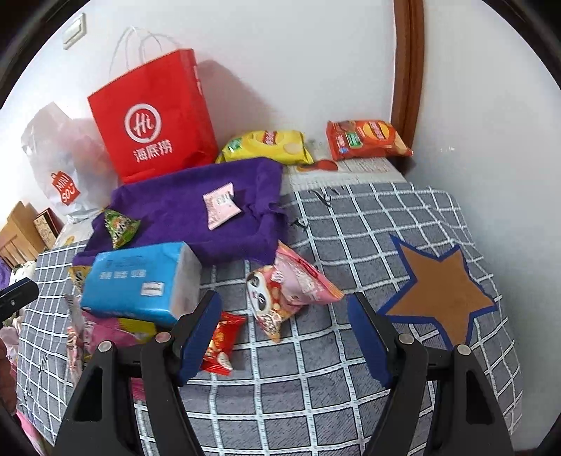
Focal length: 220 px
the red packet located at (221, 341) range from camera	6.9 in
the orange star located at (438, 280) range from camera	8.4 in
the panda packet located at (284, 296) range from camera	7.1 in
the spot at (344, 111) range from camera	17.7 in
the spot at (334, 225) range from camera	11.4 in
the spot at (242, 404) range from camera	5.8 in
